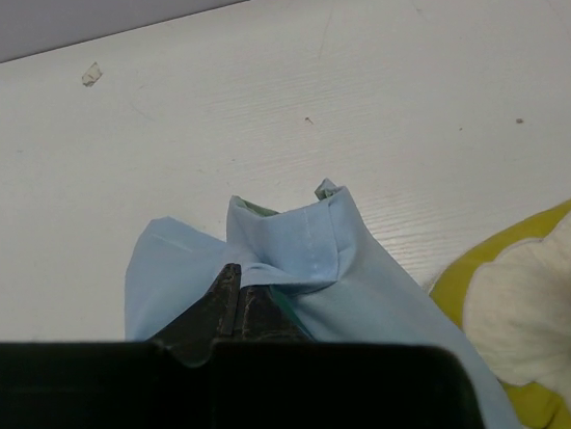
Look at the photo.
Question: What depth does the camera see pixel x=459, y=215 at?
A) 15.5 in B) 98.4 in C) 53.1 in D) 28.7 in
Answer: A)

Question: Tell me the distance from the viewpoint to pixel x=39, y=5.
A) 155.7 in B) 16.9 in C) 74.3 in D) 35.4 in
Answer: B)

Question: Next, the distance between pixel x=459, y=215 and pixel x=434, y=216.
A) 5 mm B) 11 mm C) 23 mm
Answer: C)

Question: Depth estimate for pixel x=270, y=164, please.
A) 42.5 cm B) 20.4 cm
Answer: A)

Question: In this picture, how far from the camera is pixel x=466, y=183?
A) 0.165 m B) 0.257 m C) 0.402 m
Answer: C)

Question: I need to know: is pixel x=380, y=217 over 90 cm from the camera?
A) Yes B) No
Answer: B)

